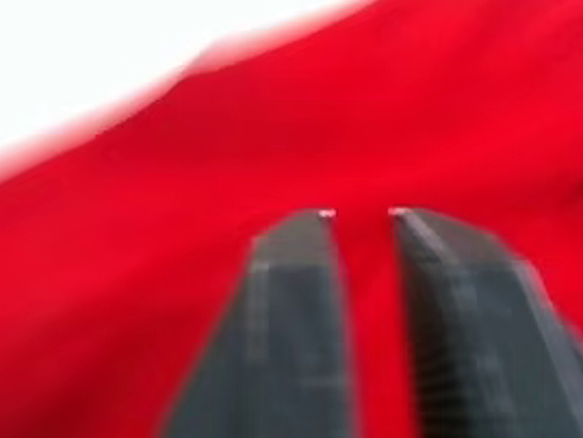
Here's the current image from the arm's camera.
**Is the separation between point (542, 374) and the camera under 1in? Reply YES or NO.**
NO

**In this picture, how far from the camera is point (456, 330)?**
2.8in

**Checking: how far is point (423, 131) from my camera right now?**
8.4in

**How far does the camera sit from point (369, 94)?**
8.6in

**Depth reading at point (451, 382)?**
2.8in

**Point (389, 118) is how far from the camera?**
8.4in

